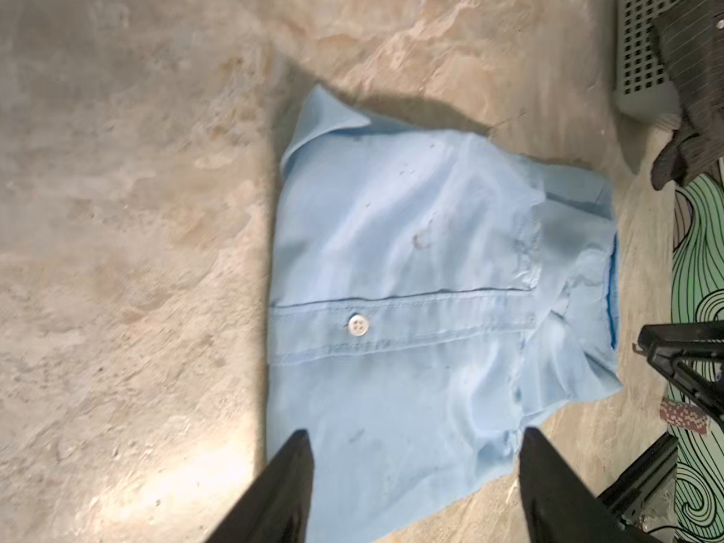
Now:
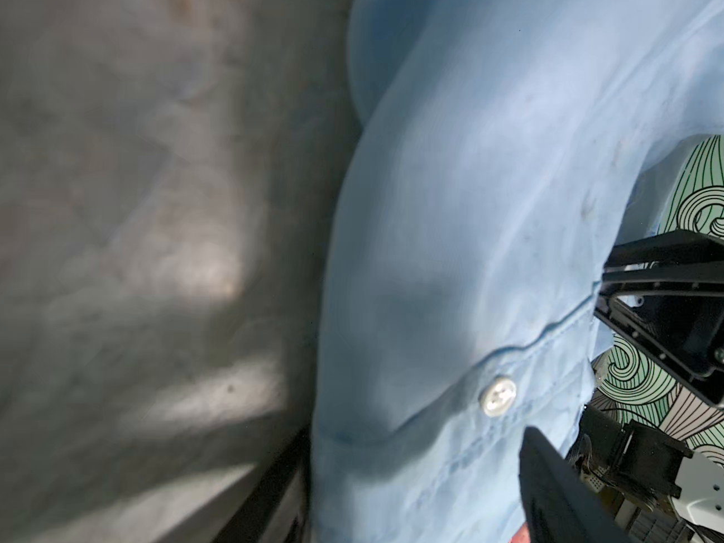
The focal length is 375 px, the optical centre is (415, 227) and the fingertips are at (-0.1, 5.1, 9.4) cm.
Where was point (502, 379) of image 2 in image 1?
[356, 315]
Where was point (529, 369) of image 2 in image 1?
[377, 315]
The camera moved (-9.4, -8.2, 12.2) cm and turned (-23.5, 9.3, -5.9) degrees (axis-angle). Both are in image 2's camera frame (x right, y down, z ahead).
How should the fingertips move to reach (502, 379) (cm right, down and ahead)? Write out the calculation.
Same point in image 1: (356, 315)
Lens distortion: small
Without the rotation = (356, 315) rotated by (23.5, -9.3, 5.9) degrees = (290, 149)
Shift in y = 149 - 379 = -230 px
Pixels from centre = 149 - 227 = -78 px
Depth = (focal length * move down - pixels from centre * move ahead) / shift = (375 * (-8.2) - (-78) * 12.2) / (-230) = (-3075 - (-951.6)) / (-230) = -2123.4 / (-230) = 9.2 cm
Right of the camera ≈ 2.1 cm
Down from the camera ≈ 3.5 cm
Offset = (right, down, depth) - fingertips = (2.1, 3.5, 9.2) - (-0.1, 5.1, 9.4) = (2.2, -1.6, -0.2) cm
Between the fingers? maybe
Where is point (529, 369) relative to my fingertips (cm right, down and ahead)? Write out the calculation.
Same point in image 1: (377, 315)
Lens distortion: small
Without the rotation = (377, 315) rotated by (23.5, -9.3, 5.9) degrees = (313, 151)
Shift in y = 151 - 369 = -218 px
Pixels from centre = 151 - 227 = -76 px
Depth = (focal length * move down - pixels from centre * move ahead) / shift = (375 * (-8.2) - (-76) * 12.2) / (-218) = (-3075 - (-927.2)) / (-218) = -2147.8 / (-218) = 9.9 cm
Right of the camera ≈ 3.0 cm
Down from the camera ≈ 3.5 cm
Offset = (right, down, depth) - fingertips = (3.0, 3.5, 9.9) - (-0.1, 5.1, 9.4) = (3.1, -1.6, 0.5) cm
Between the fingers? maybe
